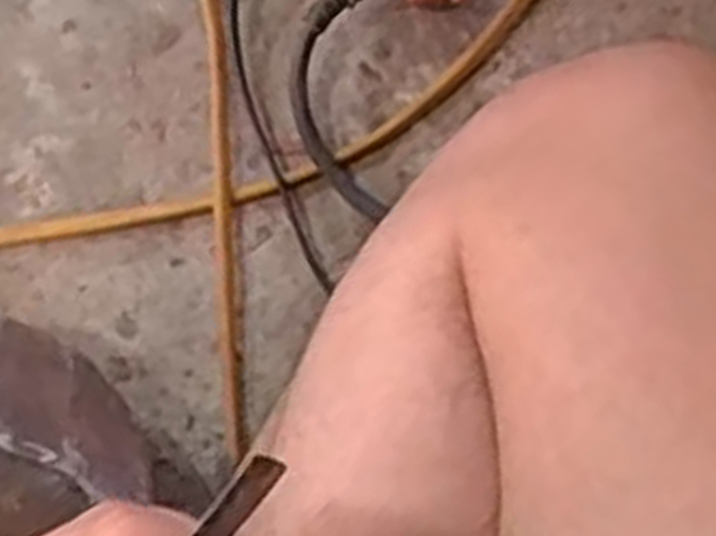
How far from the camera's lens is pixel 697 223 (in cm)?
43.7

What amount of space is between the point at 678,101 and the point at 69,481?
25.1 centimetres

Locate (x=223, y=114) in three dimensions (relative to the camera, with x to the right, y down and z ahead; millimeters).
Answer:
(-65, -74, 631)

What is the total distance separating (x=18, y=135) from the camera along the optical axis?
0.632m

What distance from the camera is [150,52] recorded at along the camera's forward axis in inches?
25.20

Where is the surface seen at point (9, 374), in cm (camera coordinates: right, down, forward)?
(-13.7, 4.2, 51.4)

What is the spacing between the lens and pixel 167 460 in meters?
0.622

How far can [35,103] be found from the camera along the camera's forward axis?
633 millimetres

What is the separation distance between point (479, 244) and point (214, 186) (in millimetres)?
198

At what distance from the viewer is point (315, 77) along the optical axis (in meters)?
0.640

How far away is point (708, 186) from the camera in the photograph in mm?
442

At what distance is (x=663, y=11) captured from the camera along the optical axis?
2.109ft

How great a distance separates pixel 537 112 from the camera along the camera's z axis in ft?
1.582

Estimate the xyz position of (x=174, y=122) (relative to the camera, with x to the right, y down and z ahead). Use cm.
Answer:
(-9.0, -7.1, 63.5)

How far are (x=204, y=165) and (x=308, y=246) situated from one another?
2.53 inches
